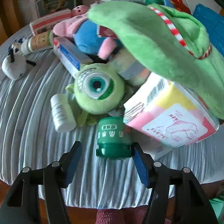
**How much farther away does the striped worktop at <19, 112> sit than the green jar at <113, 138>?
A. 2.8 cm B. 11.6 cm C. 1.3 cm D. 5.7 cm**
A

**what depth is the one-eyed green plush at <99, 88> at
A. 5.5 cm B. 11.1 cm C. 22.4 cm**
B

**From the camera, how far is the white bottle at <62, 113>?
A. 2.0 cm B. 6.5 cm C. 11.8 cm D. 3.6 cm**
C

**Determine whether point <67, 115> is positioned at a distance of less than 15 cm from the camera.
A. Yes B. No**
A

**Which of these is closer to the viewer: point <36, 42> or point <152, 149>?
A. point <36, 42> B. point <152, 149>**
B

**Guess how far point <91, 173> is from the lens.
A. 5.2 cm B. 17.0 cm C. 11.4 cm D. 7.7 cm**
C

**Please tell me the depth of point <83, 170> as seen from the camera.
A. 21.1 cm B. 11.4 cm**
B

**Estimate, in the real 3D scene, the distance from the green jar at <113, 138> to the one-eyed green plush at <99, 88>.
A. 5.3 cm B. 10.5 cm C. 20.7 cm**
A

